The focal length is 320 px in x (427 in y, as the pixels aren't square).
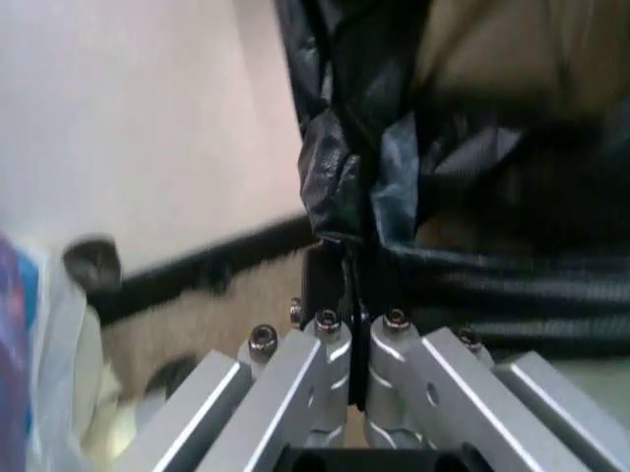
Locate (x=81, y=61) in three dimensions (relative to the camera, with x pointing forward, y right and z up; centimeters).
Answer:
(33.6, -24.9, 14.3)

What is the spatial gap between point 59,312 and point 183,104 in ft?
0.712

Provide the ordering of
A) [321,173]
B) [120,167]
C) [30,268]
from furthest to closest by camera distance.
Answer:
1. [120,167]
2. [30,268]
3. [321,173]

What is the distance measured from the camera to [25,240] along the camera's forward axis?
1.295ft

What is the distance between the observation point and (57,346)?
0.307 meters

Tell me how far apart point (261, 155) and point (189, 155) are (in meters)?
0.093

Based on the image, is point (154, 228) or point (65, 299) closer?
point (65, 299)

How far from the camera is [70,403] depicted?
283mm

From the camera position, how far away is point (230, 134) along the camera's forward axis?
413 mm

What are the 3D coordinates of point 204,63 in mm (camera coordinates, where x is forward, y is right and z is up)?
(370, -128, 155)

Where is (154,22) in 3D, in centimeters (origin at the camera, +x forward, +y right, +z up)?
(34.0, -17.2, 17.6)

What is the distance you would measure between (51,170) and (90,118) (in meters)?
0.069

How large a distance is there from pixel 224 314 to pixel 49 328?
0.642ft

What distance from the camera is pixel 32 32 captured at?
0.316m

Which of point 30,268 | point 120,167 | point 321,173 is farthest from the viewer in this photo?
point 120,167

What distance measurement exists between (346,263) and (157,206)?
1.252 ft

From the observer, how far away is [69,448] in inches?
10.46

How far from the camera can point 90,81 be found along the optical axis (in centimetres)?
34.6

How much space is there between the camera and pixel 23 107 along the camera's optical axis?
0.338m

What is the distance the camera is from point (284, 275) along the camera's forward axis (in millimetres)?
485

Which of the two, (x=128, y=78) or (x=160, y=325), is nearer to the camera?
(x=128, y=78)

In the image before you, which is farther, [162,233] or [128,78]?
[162,233]

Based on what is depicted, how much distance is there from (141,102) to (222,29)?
0.115 m
